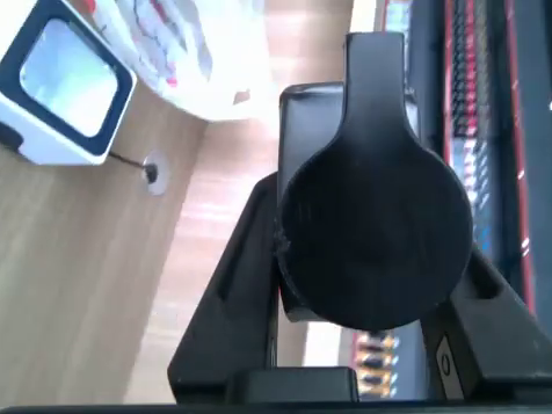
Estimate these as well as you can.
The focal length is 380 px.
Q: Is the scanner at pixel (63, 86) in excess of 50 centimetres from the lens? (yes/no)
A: No
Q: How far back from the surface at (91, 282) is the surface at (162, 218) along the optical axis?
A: Subtracting the depth of the surface at (91, 282) from that of the surface at (162, 218) gives 11.6 centimetres.
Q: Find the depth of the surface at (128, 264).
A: The camera sees the surface at (128, 264) at a depth of 46.5 centimetres.
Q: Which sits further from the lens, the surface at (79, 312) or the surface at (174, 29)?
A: Of the surface at (174, 29) and the surface at (79, 312), the one sitting further away is the surface at (174, 29).
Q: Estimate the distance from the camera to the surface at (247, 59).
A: The surface at (247, 59) is at a depth of 51.5 centimetres.
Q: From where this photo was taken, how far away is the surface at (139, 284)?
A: In camera coordinates, the surface at (139, 284) has a depth of 49.1 centimetres.
